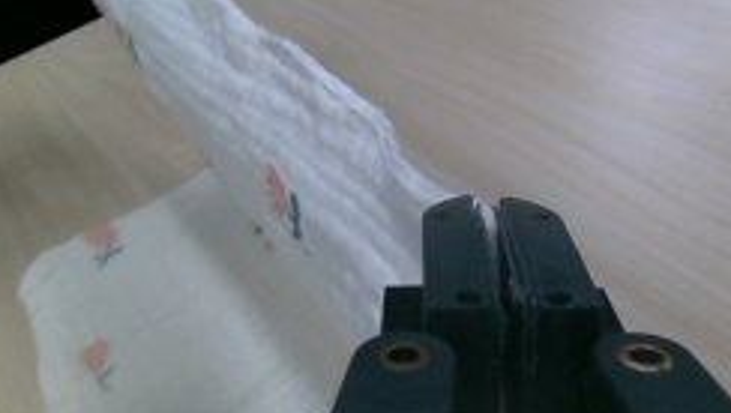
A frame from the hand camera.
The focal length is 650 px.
Comparing the point at <540, 237> and the point at <399, 94>, the more distant object is the point at <399, 94>.
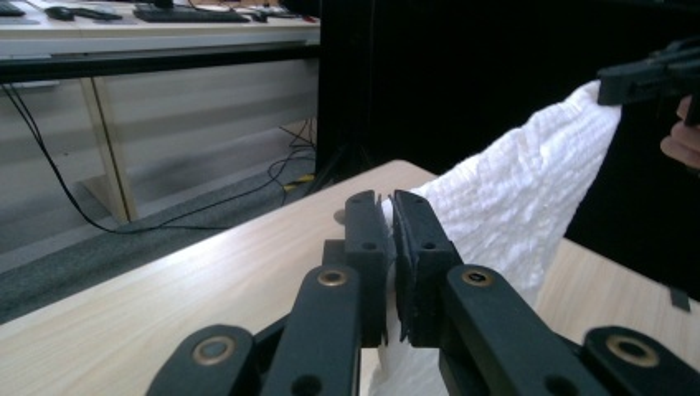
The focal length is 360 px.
Comparing the point at <624, 48> and the point at <501, 99>, the more distant object is the point at <501, 99>.
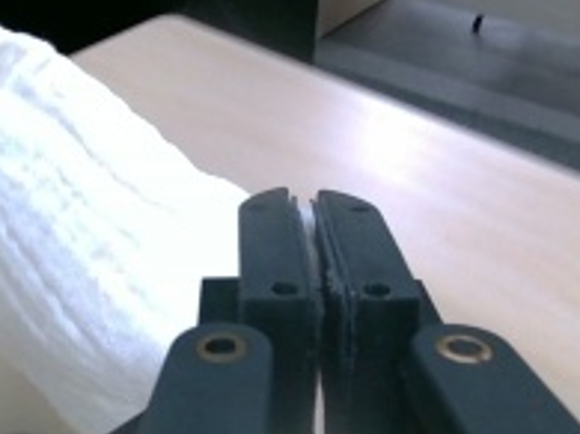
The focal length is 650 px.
Comparing the point at <557, 242> and the point at <307, 411>, the more distant object is the point at <557, 242>.
